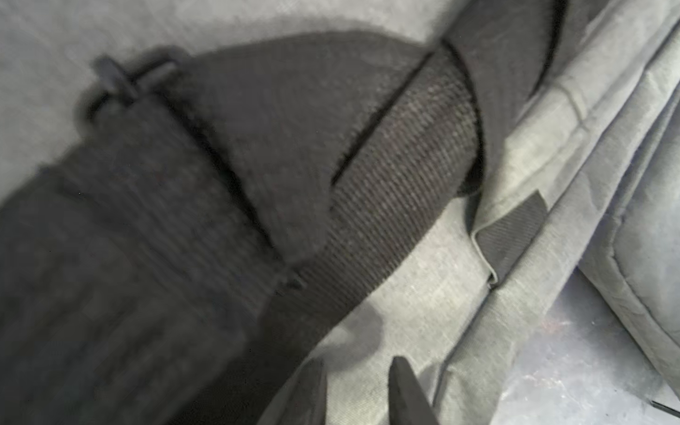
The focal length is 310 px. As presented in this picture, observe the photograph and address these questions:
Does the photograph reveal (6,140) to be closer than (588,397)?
Yes

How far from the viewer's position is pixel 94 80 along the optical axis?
0.204 ft

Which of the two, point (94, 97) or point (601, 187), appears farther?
point (601, 187)

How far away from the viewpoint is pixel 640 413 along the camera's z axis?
0.282 metres

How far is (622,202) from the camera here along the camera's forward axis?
0.177 meters

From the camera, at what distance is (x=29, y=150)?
62mm

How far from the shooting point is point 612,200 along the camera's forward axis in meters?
0.179

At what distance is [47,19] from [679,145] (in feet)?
0.944

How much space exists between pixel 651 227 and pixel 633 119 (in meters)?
0.060

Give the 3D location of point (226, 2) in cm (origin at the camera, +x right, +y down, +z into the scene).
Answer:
(-2.5, -4.3, 6.6)

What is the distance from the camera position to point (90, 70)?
6.2 centimetres

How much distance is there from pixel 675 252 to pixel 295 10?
0.245 m

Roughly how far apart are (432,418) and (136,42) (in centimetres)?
9.8

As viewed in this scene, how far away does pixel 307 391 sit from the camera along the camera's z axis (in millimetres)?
79

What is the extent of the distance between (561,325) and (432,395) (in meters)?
0.130

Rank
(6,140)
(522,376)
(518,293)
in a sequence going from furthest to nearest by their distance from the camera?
(522,376) > (518,293) > (6,140)

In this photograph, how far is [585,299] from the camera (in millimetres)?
220

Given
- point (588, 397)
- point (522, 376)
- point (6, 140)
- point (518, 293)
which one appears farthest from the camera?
point (588, 397)

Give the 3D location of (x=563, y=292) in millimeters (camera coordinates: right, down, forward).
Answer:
(149, 49, 206)

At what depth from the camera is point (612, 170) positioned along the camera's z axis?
15.8cm

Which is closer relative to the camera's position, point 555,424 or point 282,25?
point 282,25

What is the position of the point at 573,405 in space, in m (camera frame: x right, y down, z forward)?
(0.170, 0.131, 0.228)

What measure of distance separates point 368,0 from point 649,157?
21.0cm
